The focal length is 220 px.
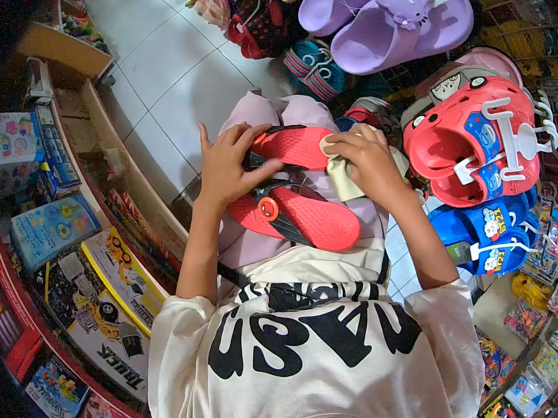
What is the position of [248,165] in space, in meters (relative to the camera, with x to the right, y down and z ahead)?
(-0.044, -0.061, 0.295)

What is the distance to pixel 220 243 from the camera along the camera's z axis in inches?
14.61

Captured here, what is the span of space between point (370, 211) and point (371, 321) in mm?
217

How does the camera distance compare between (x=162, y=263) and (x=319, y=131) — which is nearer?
(x=319, y=131)

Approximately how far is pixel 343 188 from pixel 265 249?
160 millimetres

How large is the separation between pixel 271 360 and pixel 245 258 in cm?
20.2

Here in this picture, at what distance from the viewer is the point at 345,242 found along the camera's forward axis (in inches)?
11.94

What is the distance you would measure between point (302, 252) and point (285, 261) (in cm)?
3.3

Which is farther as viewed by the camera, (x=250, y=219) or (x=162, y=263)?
(x=162, y=263)

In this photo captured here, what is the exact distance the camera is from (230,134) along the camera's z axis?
11.55 inches

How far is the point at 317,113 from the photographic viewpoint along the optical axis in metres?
0.35

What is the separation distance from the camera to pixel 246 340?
19.1cm

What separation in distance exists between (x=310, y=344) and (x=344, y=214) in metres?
0.20

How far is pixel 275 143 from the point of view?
0.34 metres

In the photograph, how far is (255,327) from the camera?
20.7cm

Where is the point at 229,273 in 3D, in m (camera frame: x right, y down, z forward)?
(-0.091, 0.115, 0.368)

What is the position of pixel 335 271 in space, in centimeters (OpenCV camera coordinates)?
(8.9, 9.8, 32.2)

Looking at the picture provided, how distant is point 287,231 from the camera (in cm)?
30.9

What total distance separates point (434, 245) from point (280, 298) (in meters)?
0.24

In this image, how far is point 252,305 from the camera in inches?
10.21
